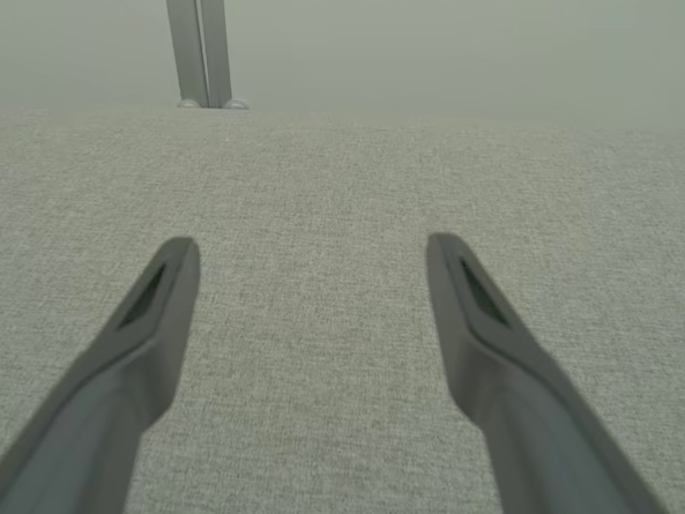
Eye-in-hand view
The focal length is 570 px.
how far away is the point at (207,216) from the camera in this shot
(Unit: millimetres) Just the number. 307
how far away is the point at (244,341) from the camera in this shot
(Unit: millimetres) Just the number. 240
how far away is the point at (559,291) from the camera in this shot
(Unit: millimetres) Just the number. 275
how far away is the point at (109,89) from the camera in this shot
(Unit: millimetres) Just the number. 767
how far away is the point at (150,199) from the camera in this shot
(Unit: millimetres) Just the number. 318
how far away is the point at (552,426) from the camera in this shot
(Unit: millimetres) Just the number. 73
